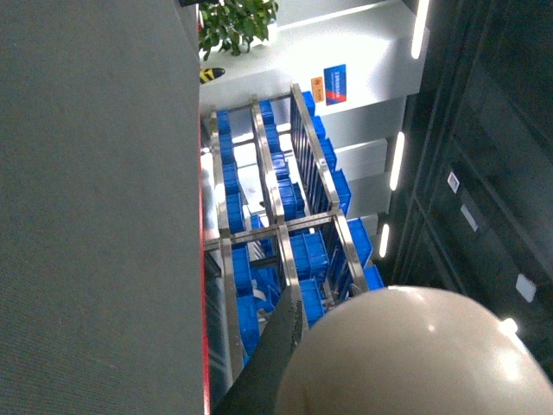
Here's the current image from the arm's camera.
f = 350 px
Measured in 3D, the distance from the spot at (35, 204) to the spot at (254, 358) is 29.0 centimeters.
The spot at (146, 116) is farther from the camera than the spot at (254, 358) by 52.5 centimeters.
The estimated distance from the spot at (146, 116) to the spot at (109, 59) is 12.2 centimeters.
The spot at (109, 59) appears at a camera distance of 50.0 centimeters.
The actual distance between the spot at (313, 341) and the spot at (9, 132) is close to 31.4 centimeters.
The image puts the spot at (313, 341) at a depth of 8.2 centimeters.
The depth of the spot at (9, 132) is 27.6 centimeters.
